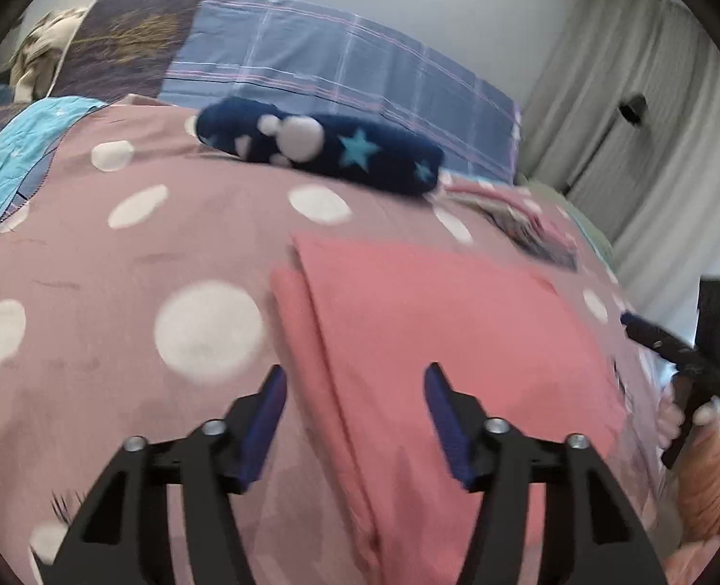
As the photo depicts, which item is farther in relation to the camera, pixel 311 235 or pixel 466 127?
pixel 466 127

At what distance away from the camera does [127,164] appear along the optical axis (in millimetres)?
282

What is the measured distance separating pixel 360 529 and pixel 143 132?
54.7cm

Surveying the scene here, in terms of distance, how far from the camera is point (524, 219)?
42.6 centimetres

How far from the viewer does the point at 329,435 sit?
0.415ft

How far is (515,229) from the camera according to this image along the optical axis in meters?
0.446

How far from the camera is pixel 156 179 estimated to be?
9.98 inches

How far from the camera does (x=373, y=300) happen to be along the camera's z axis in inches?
8.38

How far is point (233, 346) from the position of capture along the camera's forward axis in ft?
0.504

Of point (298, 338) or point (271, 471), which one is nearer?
point (271, 471)

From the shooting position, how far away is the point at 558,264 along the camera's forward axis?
477 mm

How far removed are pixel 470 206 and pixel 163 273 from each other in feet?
1.826

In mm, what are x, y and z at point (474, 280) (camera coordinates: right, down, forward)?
(121, -13, 293)

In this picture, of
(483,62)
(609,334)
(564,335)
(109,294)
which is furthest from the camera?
(483,62)

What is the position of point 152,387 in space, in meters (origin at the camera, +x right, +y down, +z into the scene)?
(-0.107, 0.048, 0.117)

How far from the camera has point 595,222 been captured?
104.1 cm

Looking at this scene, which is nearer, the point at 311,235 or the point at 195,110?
the point at 311,235

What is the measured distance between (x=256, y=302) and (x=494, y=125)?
1.378m

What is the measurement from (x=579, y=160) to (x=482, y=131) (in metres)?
0.610

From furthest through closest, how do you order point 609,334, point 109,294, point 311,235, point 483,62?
point 483,62, point 609,334, point 311,235, point 109,294

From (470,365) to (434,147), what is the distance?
309 mm

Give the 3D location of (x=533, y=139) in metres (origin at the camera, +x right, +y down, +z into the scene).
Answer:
(1.010, -0.890, 1.314)

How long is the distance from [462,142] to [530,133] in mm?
729
